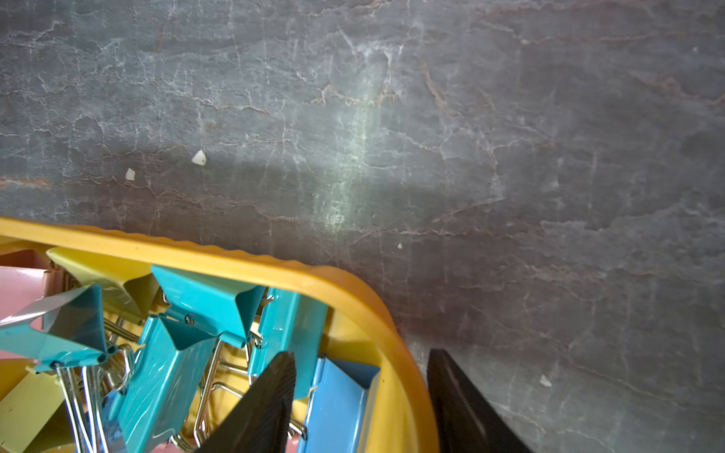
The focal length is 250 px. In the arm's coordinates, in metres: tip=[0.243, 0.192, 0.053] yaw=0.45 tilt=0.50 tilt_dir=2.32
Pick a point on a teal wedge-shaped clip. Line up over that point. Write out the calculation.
Teal wedge-shaped clip: pixel (149, 411)
Going straight down, the gripper lands at: (372, 321)
Gap right in the image ≈ -0.101 m
Gap up in the image ≈ -0.032 m
Image right, in the arm's axes = (cos(yaw), sin(yaw)) = (cos(0.45), sin(0.45)) = (0.900, 0.435)
Image up, in the arm's axes = (-sin(yaw), cos(yaw)) = (-0.435, 0.900)
Move = gap right * image right + gap up * image up = -0.101 * (0.900, 0.435) + (-0.032) * (-0.435, 0.900) = (-0.077, -0.073) m
New position = tip + move = (0.243, 0.192) + (-0.077, -0.073) = (0.166, 0.119) m
Length of the move = sqrt((-0.077)^2 + (-0.073)^2) = 0.106 m
Lined up already (within 0.02 m)? 0.106 >= 0.02, so no
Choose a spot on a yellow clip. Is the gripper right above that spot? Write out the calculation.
Yellow clip: pixel (124, 277)
Going straight down, the gripper lands at: (372, 321)
Gap right in the image ≈ -0.126 m
Gap up in the image ≈ 0.024 m
Image right, in the arm's axes = (cos(yaw), sin(yaw)) = (cos(0.45), sin(0.45)) = (0.900, 0.435)
Image up, in the arm's axes = (-sin(yaw), cos(yaw)) = (-0.435, 0.900)
Move = gap right * image right + gap up * image up = -0.126 * (0.900, 0.435) + 0.024 * (-0.435, 0.900) = (-0.124, -0.033) m
New position = tip + move = (0.243, 0.192) + (-0.124, -0.033) = (0.119, 0.159) m
Length of the move = sqrt((-0.124)^2 + (-0.033)^2) = 0.128 m
Lined up (within 0.02 m)? 0.128 >= 0.02, so no
